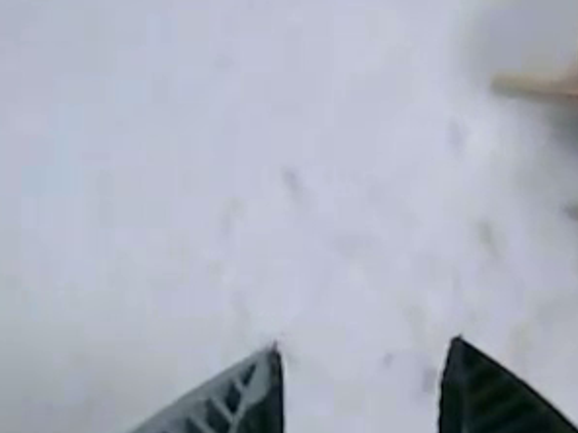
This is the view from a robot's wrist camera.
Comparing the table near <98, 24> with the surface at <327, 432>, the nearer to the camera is the surface at <327, 432>.
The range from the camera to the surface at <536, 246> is 24.1 centimetres.
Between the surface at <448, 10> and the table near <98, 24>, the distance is 11.2 centimetres.
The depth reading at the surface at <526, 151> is 24.7 centimetres.
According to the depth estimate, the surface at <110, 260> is 26.7 centimetres from the camera.
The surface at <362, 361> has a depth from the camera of 24.3 centimetres.
